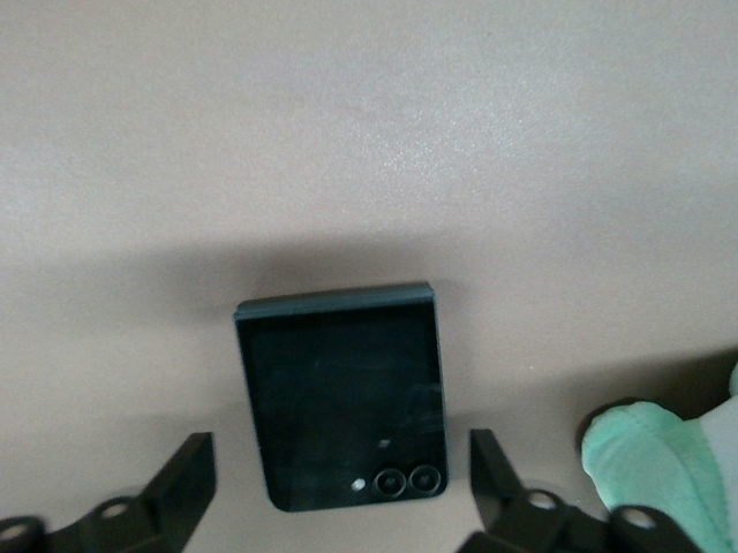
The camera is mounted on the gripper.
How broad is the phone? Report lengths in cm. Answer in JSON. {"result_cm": 6.8}
